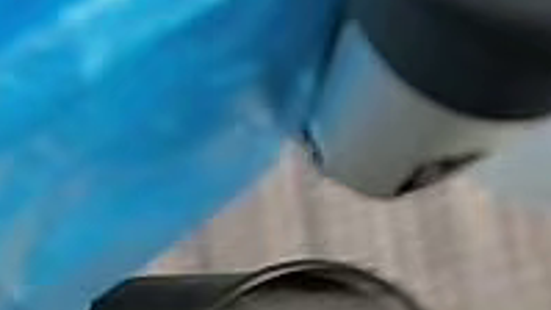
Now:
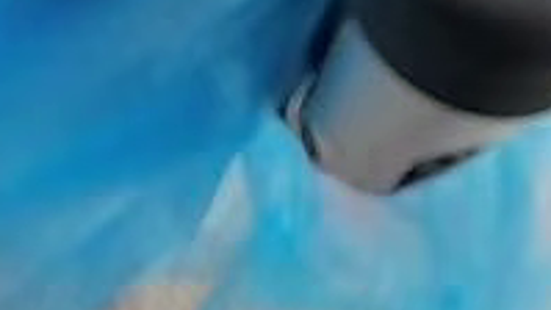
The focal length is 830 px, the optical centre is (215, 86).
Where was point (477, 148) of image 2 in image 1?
on the gripper
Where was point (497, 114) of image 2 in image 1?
on the gripper
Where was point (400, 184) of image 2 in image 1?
on the gripper
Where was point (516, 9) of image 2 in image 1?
on the gripper
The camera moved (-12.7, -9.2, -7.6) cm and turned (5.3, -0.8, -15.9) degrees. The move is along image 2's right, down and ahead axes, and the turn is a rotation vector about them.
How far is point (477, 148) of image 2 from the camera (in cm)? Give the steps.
Match in image 1: it moves with the camera, so can't triangulate
Depth ≈ 8.2 cm
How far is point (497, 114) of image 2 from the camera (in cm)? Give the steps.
Match in image 1: it moves with the camera, so can't triangulate
Depth ≈ 7.3 cm
